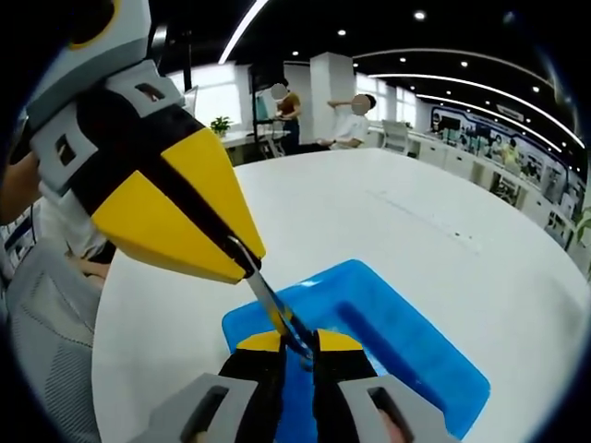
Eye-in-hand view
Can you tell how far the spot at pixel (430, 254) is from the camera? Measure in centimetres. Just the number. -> 23.9
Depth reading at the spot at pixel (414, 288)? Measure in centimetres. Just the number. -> 19.4
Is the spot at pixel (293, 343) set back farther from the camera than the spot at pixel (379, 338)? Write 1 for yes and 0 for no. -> 0
